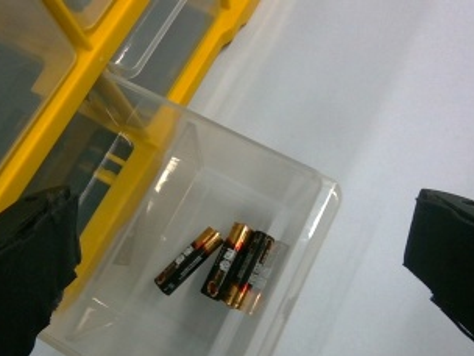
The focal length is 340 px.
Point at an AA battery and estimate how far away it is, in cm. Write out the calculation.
Location: (205, 245)
Edge pixels: (160, 288), (217, 231)
Apparent span = √((217 − 160)² + (288 − 231)²) = 81 px
Real span ≈ 4.9 cm
Distance = focal length × real span / apparent span = 340 × 4.9 / 81 = 20.6 cm
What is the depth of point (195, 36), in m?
0.25
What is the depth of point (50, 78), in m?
0.14
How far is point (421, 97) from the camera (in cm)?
25.5
